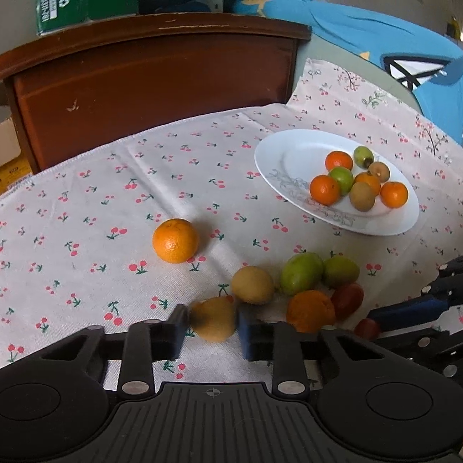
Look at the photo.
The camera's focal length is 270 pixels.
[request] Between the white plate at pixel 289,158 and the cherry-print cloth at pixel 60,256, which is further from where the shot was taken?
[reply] the white plate
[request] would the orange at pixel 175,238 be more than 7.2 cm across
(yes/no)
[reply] no
